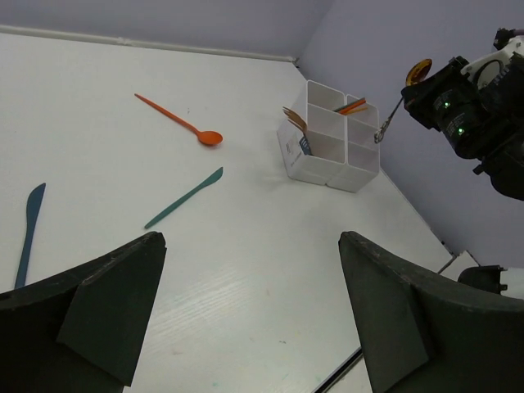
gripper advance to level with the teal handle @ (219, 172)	0.309 m
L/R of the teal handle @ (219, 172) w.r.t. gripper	left
